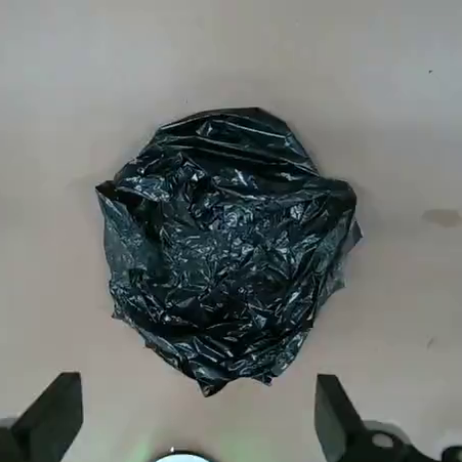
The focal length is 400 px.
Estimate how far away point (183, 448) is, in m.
0.705
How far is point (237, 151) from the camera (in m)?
0.476
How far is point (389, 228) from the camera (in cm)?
55.2
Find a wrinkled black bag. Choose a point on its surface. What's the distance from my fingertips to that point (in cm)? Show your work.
Where the fingertips would meet: at (201, 380), depth ≈ 15.6 cm
Wrinkled black bag: at (227, 235), depth ≈ 54.8 cm
Forward = object depth - fingertip depth = 54.8 - 15.6 = 39.2 cm
Right of the fingertips ≈ 1.6 cm
Down from the fingertips ≈ -7.3 cm
Total distance = sqrt(forward^2 + right^2 + down^2) = sqrt(39.2^2 + 1.6^2 + (-7.3)^2) = 39.9 cm
